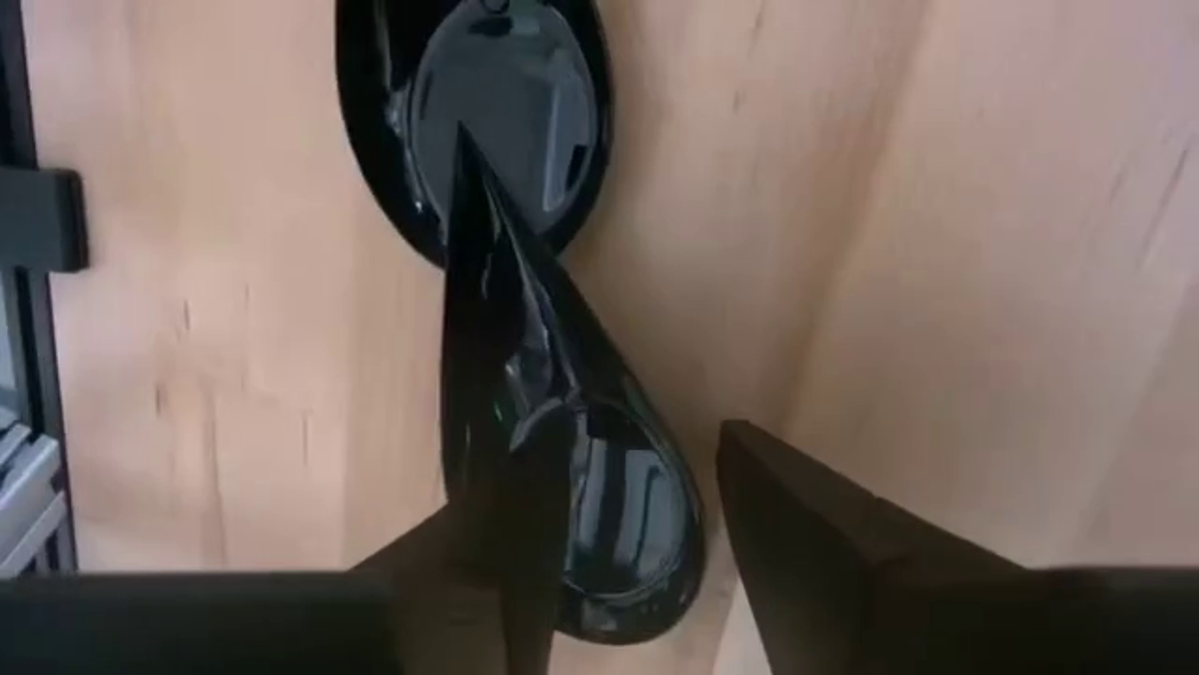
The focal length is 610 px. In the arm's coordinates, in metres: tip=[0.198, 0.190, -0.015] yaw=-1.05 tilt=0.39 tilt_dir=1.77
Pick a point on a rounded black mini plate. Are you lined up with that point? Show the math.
Rounded black mini plate: at (489, 66)
Going straight down, the gripper lands at: (654, 446)
Error right in the picture ≈ -0.021 m
Error up in the picture ≈ 0.062 m
Picture right, in the arm's axes = (cos(yaw), sin(yaw)) = (cos(-1.05), sin(-1.05)) = (0.498, -0.867)
Picture up, in the arm's axes = (-sin(yaw), cos(yaw)) = (0.867, 0.498)
Move = error right × picture right + error up × picture up = -0.021 × (0.498, -0.867) + 0.062 × (0.867, 0.498) = (0.043, 0.049) m
New position = tip + move = (0.198, 0.190) + (0.043, 0.049) = (0.241, 0.239) m
Length of the move = √(0.043² + 0.049²) = 0.065 m
Lined up (within 0.02 m)? 0.065 ≥ 0.02, so no
